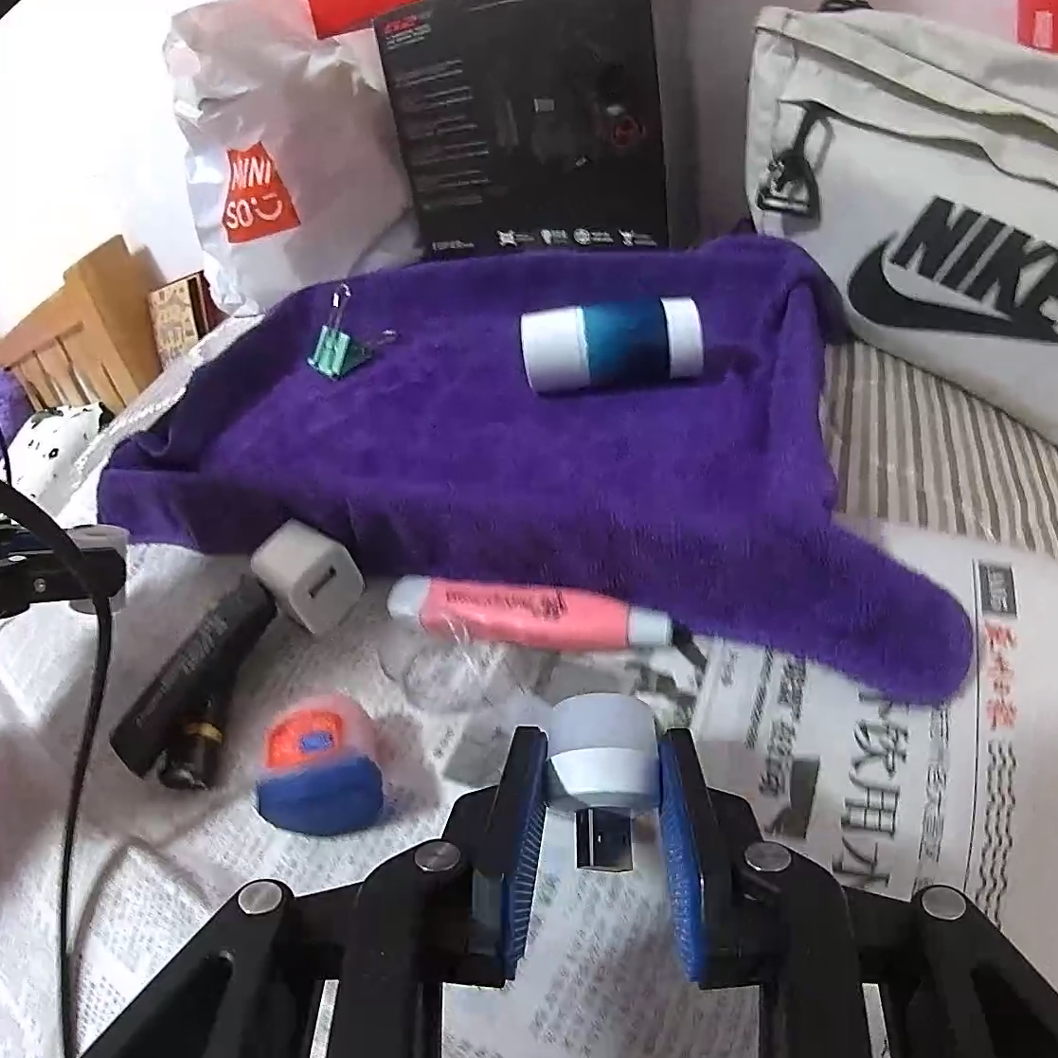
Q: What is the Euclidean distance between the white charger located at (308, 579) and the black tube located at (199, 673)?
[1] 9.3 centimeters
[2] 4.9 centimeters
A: [2]
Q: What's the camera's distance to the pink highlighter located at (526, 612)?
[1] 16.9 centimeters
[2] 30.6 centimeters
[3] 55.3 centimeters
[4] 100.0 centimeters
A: [1]
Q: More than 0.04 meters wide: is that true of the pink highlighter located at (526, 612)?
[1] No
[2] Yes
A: [1]
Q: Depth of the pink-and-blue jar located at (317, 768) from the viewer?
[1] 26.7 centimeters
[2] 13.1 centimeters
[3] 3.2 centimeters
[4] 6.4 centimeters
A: [2]
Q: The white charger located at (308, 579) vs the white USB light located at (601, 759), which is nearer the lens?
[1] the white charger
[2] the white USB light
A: [2]
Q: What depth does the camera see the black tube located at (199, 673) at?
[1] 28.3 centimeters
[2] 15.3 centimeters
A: [2]
